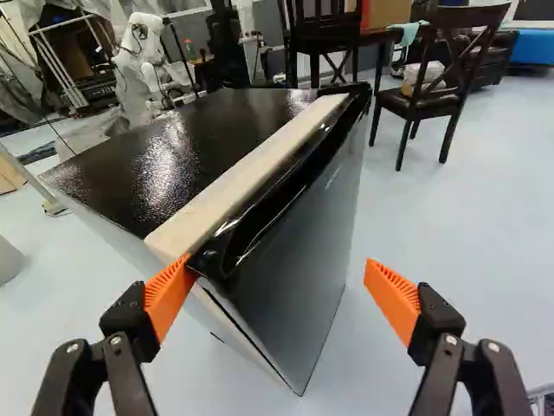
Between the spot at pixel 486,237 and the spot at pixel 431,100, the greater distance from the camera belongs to the spot at pixel 431,100.
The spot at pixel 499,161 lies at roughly 57.5 inches from the camera.
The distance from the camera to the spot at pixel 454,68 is 44.4 inches.
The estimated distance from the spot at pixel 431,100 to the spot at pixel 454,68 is 8.0 inches.
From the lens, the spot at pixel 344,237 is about 23.5 inches away.
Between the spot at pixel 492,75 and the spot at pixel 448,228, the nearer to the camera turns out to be the spot at pixel 448,228.
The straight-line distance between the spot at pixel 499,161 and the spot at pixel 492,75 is 67.5 inches.
